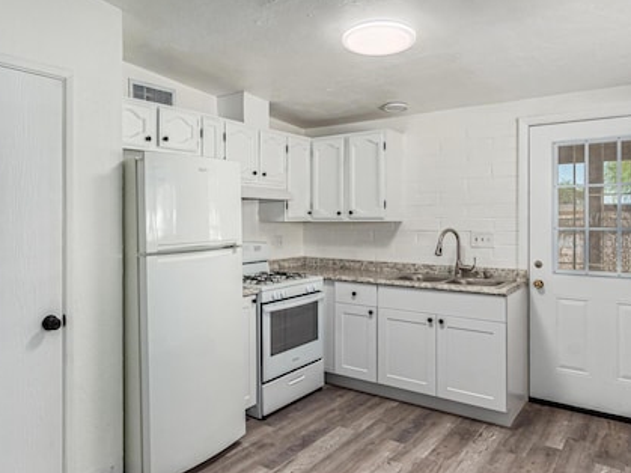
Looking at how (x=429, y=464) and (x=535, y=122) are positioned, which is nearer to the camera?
(x=429, y=464)

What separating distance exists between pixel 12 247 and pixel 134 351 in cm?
79

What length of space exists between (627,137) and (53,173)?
12.0ft

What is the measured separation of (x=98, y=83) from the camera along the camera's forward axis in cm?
215

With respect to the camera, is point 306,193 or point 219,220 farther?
point 306,193

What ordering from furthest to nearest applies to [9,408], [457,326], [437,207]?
1. [437,207]
2. [457,326]
3. [9,408]

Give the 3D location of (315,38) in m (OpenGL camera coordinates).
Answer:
(-0.01, 1.09, -2.55)

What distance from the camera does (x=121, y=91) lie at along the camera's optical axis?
7.43ft

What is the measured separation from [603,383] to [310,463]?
2263 millimetres

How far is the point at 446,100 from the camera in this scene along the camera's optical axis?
3821 mm

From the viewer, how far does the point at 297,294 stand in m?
3.50

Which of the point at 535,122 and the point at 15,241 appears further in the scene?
the point at 535,122

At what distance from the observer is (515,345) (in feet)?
11.5

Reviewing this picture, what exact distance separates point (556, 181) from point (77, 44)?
133 inches

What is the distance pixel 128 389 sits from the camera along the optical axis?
7.59ft

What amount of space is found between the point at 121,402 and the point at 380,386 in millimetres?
2118

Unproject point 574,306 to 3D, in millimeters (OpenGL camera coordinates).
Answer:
(1885, -513, -3671)

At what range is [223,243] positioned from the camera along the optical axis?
267 cm

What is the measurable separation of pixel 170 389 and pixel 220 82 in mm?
2105

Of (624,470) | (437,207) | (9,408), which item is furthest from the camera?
(437,207)

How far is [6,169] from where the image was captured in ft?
5.89

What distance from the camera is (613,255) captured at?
3562mm

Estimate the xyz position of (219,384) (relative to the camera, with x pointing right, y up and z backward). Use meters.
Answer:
(-0.56, -0.85, -2.64)
